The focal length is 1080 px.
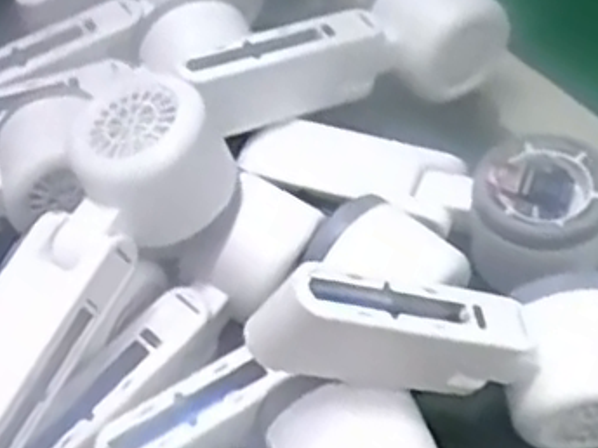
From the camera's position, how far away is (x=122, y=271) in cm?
40.1

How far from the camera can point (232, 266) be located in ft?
1.443

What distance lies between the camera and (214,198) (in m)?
0.416

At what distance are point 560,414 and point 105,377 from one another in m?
0.175

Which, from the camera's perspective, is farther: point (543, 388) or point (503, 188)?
point (503, 188)

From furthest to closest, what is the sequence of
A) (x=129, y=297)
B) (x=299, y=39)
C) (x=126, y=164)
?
(x=299, y=39) > (x=129, y=297) > (x=126, y=164)

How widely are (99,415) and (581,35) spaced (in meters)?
0.585

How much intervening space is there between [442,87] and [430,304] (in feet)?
0.510

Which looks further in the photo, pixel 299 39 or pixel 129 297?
pixel 299 39

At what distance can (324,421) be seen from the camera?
1.304 ft

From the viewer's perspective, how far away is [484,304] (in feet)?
1.295

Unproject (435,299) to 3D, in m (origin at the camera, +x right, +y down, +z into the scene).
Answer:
(0.048, 0.027, 0.386)

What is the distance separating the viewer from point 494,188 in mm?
457

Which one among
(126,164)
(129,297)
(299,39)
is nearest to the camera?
(126,164)

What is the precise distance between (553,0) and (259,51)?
431 mm

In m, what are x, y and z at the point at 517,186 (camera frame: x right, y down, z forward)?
(0.091, -0.016, 0.458)

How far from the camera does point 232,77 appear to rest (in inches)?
18.37

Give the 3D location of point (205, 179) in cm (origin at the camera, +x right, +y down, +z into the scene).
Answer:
(-3.6, -1.7, 40.9)

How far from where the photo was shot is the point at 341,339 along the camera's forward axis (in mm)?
366

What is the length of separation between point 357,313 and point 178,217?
8.7 cm

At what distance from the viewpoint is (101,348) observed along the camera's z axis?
418 millimetres

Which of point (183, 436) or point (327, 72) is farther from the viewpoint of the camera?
point (327, 72)

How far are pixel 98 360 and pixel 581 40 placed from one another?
56.7 cm
